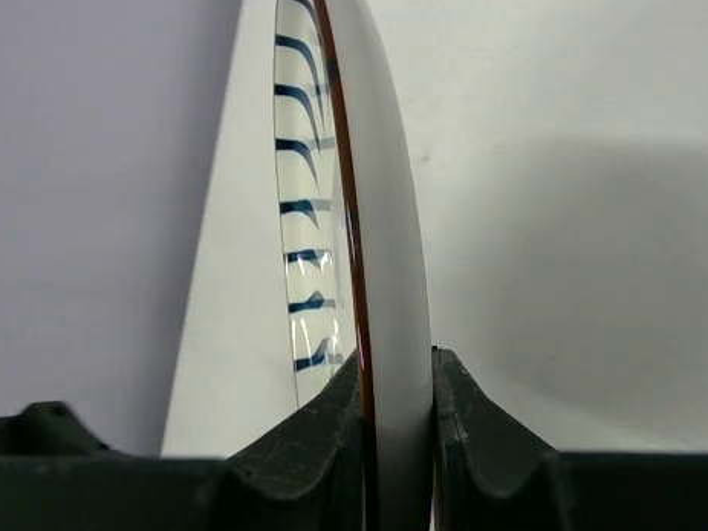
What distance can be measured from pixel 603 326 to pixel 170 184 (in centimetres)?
46.6

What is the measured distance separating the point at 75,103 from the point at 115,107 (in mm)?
33

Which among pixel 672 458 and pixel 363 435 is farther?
pixel 363 435

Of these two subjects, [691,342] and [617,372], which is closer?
[691,342]

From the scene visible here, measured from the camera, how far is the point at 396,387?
0.10 m

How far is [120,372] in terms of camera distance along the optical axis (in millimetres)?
634

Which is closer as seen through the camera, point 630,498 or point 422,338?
point 630,498

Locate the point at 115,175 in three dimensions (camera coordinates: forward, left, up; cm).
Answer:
(58.9, 22.5, 8.5)

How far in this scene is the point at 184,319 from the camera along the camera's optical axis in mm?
659

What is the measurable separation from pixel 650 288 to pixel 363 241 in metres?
0.22

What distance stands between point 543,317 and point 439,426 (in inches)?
9.46

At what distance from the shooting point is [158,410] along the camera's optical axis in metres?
0.67

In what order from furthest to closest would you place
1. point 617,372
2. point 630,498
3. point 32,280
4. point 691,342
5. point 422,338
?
point 32,280 → point 617,372 → point 691,342 → point 422,338 → point 630,498

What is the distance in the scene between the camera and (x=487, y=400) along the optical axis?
0.10m

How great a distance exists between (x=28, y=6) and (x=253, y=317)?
0.32 metres

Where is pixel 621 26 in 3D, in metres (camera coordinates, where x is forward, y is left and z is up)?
(0.297, -0.136, 0.122)

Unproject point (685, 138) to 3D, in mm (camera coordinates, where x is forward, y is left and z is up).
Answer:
(267, -154, 59)

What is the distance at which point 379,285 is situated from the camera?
4.05 inches

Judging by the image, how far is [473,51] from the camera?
37.3cm

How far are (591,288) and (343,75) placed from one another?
0.23m

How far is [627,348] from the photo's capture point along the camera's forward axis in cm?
28.0

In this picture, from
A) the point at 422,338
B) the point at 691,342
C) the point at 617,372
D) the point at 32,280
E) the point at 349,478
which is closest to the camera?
the point at 349,478

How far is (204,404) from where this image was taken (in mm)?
602
